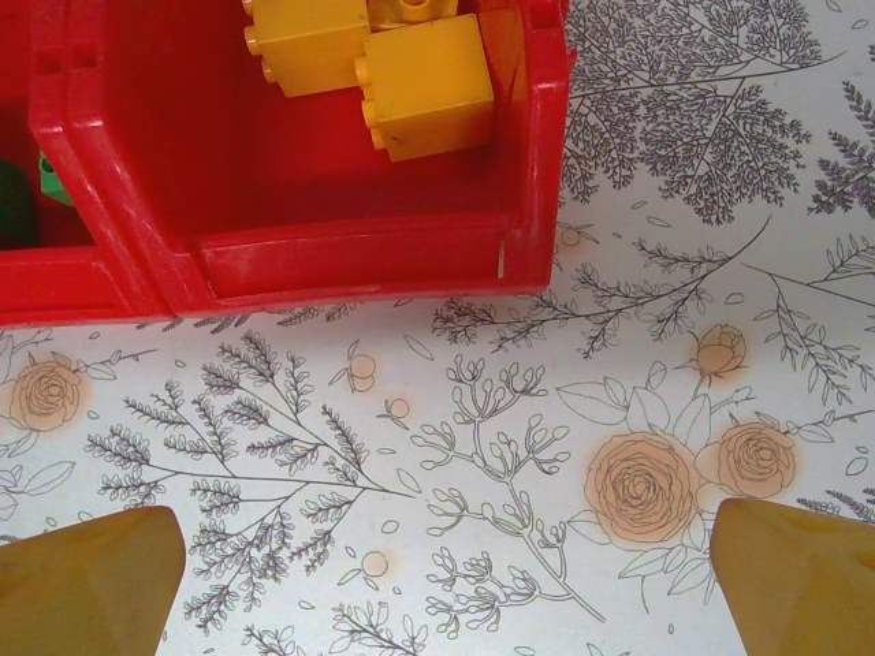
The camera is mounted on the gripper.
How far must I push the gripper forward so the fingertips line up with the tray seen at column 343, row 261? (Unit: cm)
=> 8.5 cm
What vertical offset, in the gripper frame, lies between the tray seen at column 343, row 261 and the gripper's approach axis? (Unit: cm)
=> 2.2 cm up
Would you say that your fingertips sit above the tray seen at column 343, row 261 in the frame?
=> no
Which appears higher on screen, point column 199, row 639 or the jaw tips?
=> the jaw tips
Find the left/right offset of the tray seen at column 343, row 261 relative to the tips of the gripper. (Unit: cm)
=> 3.0 cm to the left
